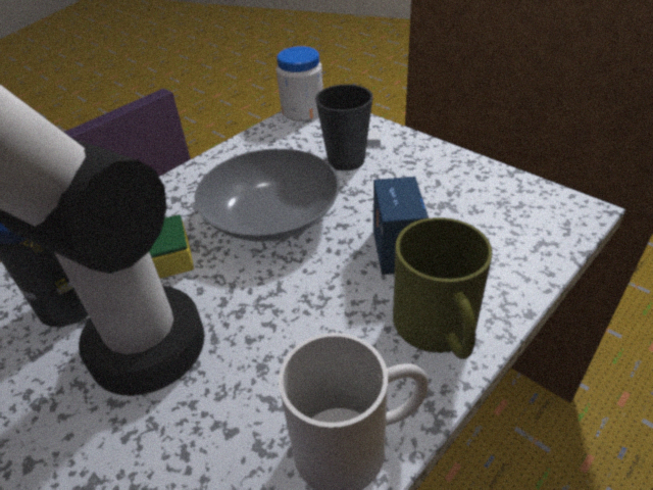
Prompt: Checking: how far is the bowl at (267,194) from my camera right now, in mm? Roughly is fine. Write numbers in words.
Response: Six hundred eighty-seven millimetres.

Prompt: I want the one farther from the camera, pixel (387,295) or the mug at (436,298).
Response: Pixel (387,295).

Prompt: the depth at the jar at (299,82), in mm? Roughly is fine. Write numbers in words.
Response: Seven hundred eighty-two millimetres.

